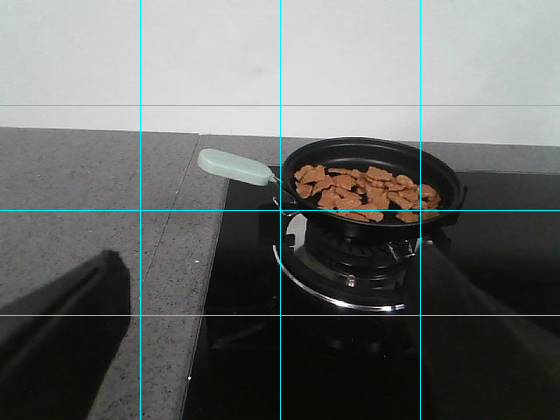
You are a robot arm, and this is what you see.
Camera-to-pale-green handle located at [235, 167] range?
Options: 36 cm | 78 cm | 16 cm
36 cm
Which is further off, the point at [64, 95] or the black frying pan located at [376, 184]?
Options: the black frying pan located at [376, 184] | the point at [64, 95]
the point at [64, 95]
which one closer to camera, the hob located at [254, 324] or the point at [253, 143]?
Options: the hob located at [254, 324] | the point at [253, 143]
the hob located at [254, 324]
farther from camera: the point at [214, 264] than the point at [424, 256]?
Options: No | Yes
Yes
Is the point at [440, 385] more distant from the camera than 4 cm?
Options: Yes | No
Yes
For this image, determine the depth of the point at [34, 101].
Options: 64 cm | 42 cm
64 cm
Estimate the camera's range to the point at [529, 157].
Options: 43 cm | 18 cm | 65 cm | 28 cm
65 cm
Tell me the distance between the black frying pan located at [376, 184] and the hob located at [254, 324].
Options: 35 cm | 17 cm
17 cm
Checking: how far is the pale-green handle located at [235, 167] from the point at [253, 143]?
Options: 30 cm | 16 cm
30 cm
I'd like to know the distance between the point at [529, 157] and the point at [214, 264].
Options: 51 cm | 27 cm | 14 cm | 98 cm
51 cm
